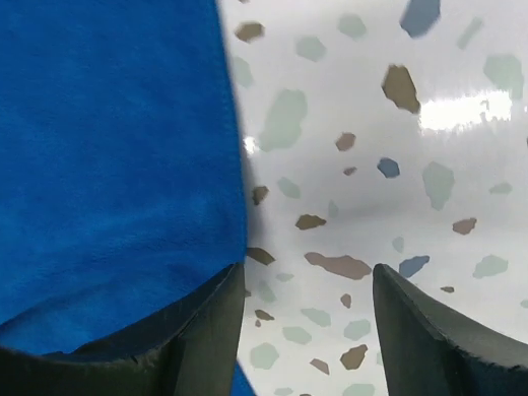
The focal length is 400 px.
0.06 m forward along the gripper axis — would that still leave it short of the blue towel at pixel (113, 203)? True or false?
False.
How far do the fingertips need to slide left or right to match up with the blue towel at pixel (113, 203) (m)? Use signs: + is right.
-0.086
